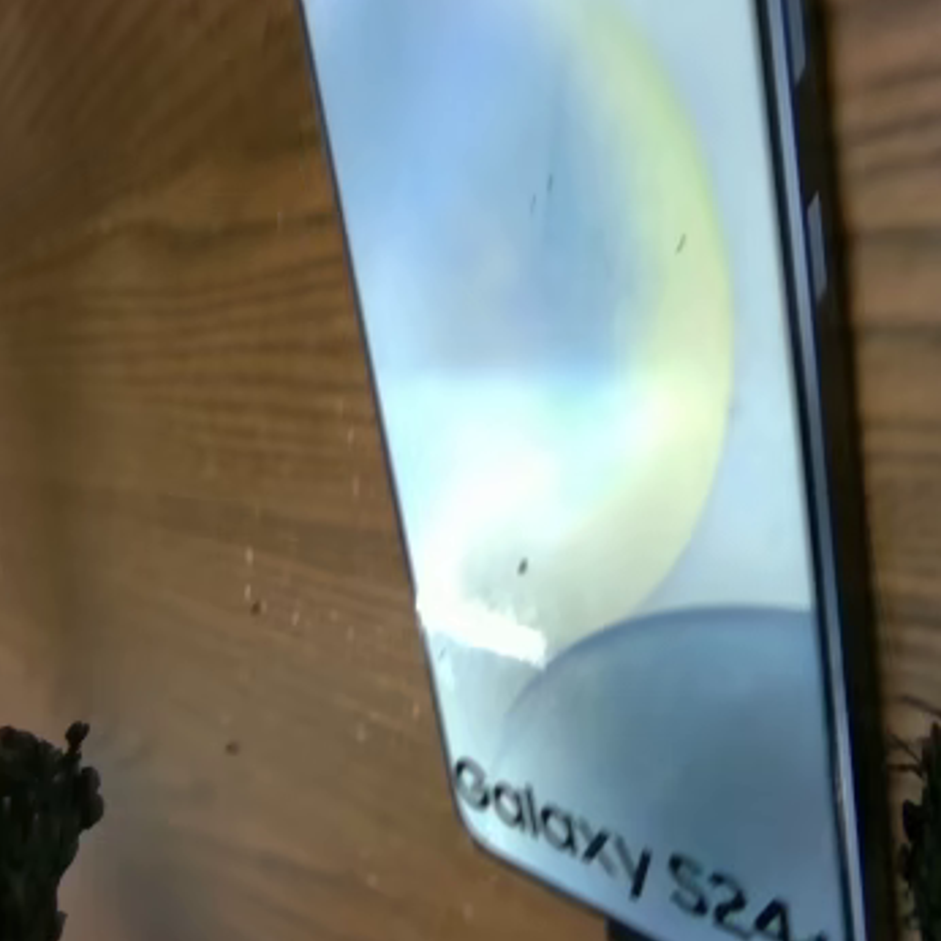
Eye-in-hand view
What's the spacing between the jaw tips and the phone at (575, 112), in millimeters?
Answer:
74
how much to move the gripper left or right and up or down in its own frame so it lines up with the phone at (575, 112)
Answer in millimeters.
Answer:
7 to the right / 65 up
